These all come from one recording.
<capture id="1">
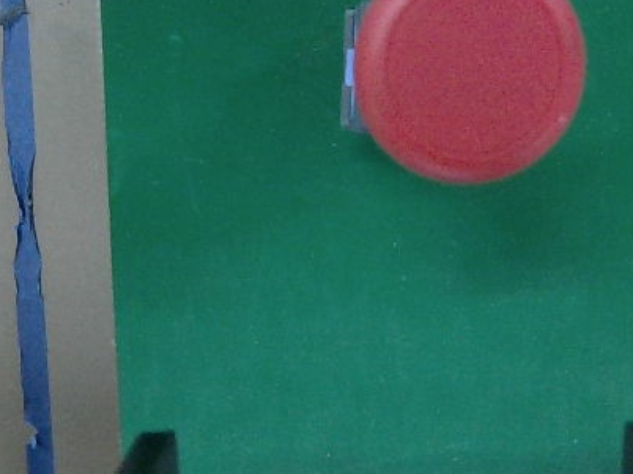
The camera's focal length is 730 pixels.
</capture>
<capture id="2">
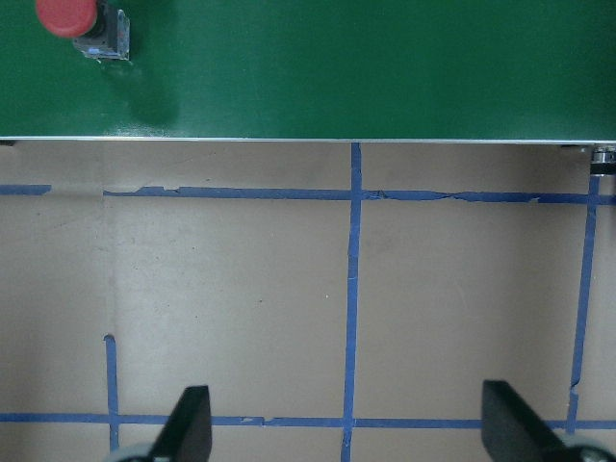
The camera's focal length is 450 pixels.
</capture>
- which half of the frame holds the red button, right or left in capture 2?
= left
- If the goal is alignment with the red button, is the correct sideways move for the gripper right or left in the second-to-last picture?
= right
